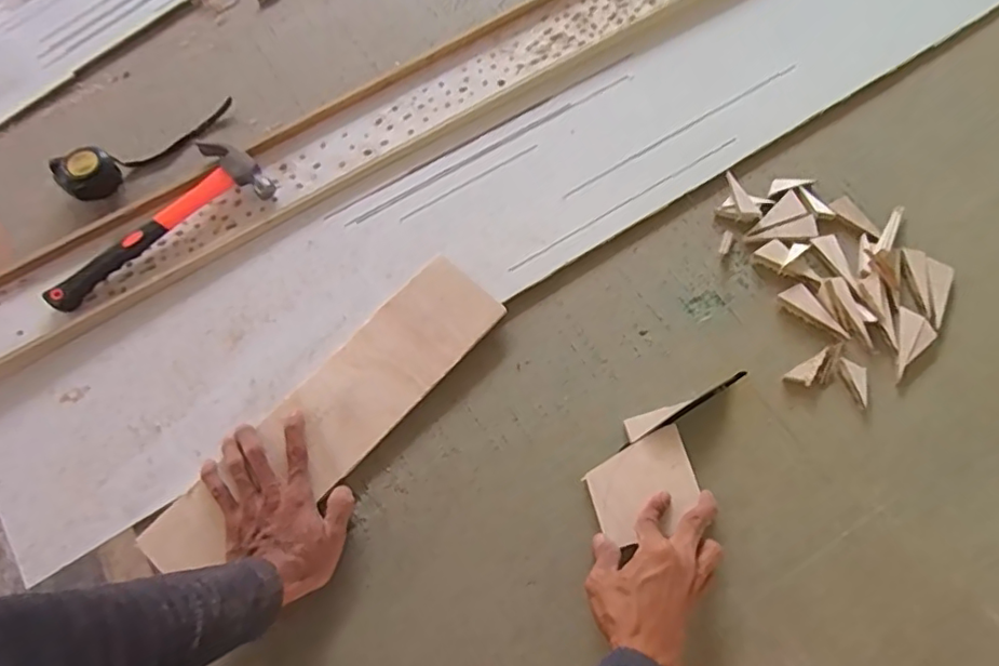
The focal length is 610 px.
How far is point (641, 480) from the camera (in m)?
0.57
